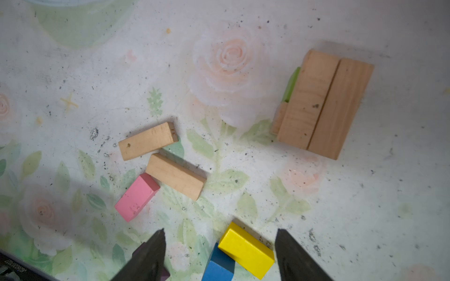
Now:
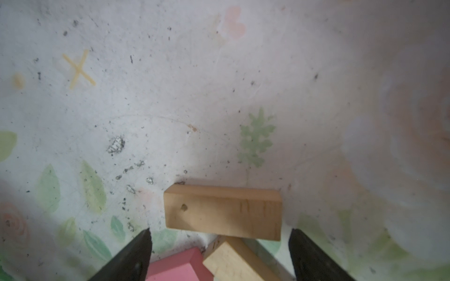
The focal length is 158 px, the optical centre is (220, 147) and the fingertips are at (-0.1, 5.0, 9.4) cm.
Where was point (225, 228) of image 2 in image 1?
[149, 147]
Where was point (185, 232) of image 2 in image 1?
[138, 166]
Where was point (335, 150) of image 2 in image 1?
[188, 93]
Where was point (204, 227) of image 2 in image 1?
[140, 151]
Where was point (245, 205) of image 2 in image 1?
[153, 130]
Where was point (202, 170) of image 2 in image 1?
[137, 128]
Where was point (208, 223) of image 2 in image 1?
[141, 148]
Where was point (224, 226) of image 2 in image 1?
[148, 146]
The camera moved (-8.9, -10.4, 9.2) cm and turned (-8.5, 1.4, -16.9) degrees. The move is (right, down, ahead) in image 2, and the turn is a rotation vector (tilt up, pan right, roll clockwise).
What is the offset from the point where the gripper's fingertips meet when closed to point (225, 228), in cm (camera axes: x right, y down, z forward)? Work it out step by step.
In image 1: (149, 147)
Lens distortion: small
Corrected for the turn = (149, 147) rotated by (8.5, -1.4, 16.9) degrees = (149, 102)
Disparity in y = 102 - 228 = -126 px
Pixels from centre = 102 - 147 = -45 px
Depth = (focal length × move down - pixels from centre × move ahead) / disparity = (158 × (-10.4) - (-45) × 9.2) / (-126) = (-1643.2 - (-414)) / (-126) = -1229.2 / (-126) = 9.8 cm
Right of the camera ≈ 0.3 cm
Down from the camera ≈ 4.7 cm
Offset = (right, down, depth) - fingertips = (0.3, 4.7, 9.8) - (-0.1, 5.0, 9.4) = (0.4, -0.3, 0.4) cm
Between the fingers? yes
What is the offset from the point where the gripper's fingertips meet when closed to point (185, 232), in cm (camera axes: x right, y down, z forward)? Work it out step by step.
In image 1: (138, 166)
Lens distortion: small
Corrected for the turn = (138, 166) rotated by (8.5, -1.4, 16.9) degrees = (134, 117)
Disparity in y = 117 - 232 = -115 px
Pixels from centre = 117 - 147 = -30 px
Depth = (focal length × move down - pixels from centre × move ahead) / disparity = (158 × (-10.4) - (-30) × 9.2) / (-115) = (-1643.2 - (-276)) / (-115) = -1367.2 / (-115) = 11.9 cm
Right of the camera ≈ -2.7 cm
Down from the camera ≈ 6.0 cm
Offset = (right, down, depth) - fingertips = (-2.7, 6.0, 11.9) - (-0.1, 5.0, 9.4) = (-2.6, 1.0, 2.5) cm
Between the fingers? no
